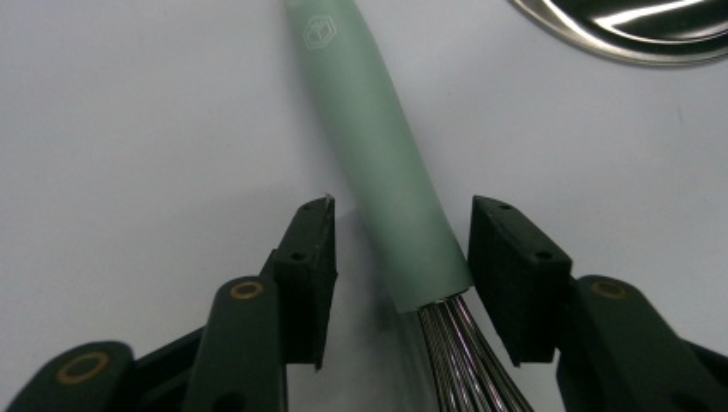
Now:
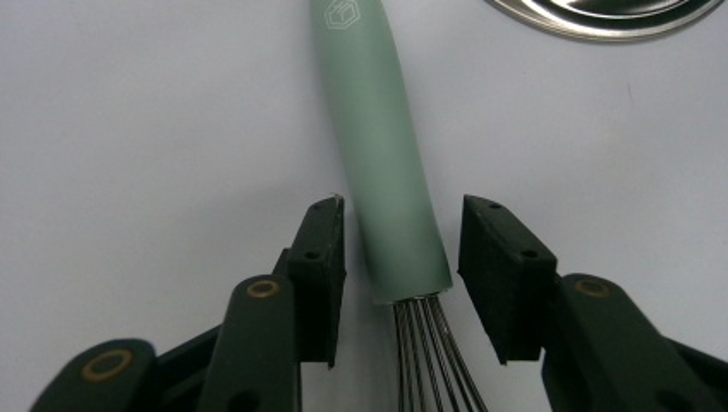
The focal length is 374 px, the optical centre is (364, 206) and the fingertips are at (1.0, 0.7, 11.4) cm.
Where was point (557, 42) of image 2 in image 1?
[600, 63]
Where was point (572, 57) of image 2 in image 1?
[618, 79]
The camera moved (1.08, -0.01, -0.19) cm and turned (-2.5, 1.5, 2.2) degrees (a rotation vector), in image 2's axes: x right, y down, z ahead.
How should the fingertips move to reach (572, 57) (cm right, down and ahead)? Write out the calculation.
Match in image 1: (618, 79)
Lens distortion: small
With the camera's turn undone = (618, 79) rotated by (2.5, -1.5, -2.2) degrees = (603, 53)
Disparity in x = 603 - 572 = 31 px
Pixels from centre = 603 - 364 = 239 px
Depth = (focal length * move right - pixels from centre * move ahead) / disparity = (374 * 1.08 - 239 * (-0.19)) / 31 = (403.92 - (-45.41)) / 31 = 449.33 / 31 = 14.5 cm
Right of the camera = (x - centre x) * depth / focal length = (572 - 364) * 14.5 / 374 = 8.1 cm
Down from the camera = (y - centre y) * depth / focal length = (57 - 206) * 14.5 / 374 = -5.8 cm
From the fingertips = (right, down, depth) - fingertips = (8.1, -5.8, 14.5) - (1.0, 0.7, 11.4) = (7.1, -6.5, 3.1) cm
Would closing now pinch that exact spot? no
